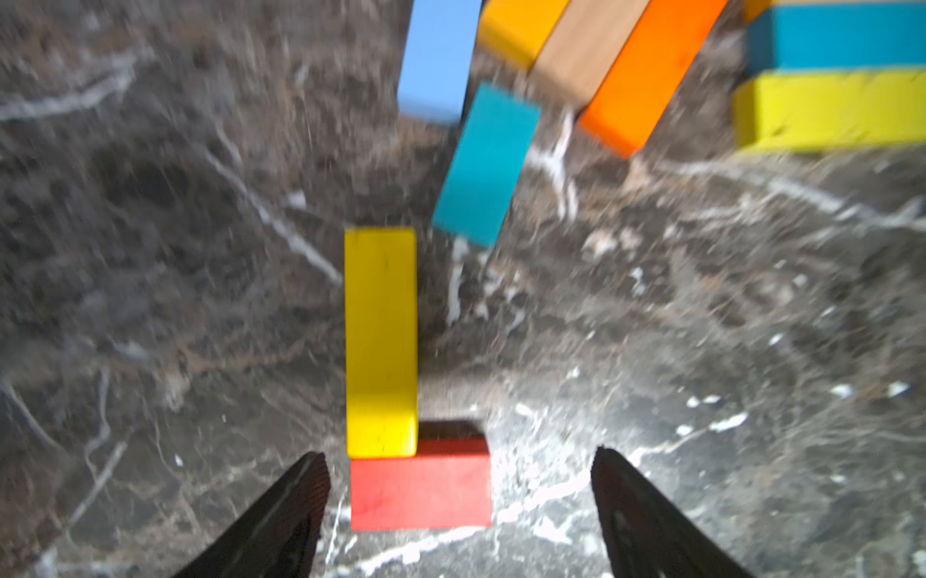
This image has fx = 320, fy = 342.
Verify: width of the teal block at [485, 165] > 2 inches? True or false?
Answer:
False
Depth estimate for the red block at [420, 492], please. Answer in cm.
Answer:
Approx. 13.7 centimeters
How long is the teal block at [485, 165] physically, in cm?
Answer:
Approx. 6.2 centimeters
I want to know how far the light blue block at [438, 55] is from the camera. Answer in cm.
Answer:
Approx. 13.9 centimeters
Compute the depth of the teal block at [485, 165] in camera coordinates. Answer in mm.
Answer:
Approx. 140 millimeters
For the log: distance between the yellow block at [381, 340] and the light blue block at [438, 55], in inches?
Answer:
Approx. 4.6 inches
